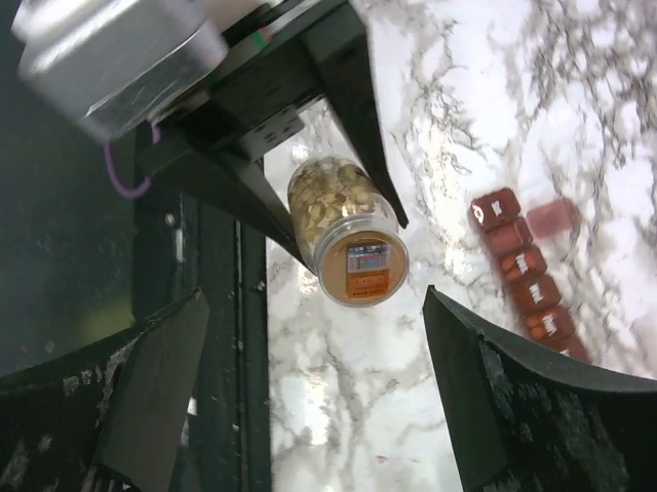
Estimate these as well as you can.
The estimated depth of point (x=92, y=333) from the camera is 0.455 metres.
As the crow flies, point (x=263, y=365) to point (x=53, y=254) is 0.295 metres.
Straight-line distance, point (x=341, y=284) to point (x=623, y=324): 0.321 metres.
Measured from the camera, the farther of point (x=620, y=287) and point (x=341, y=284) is point (x=620, y=287).
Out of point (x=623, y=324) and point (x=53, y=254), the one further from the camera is point (x=53, y=254).
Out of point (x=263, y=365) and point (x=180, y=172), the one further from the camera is point (x=263, y=365).
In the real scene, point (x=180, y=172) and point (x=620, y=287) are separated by 0.386 metres, point to point.
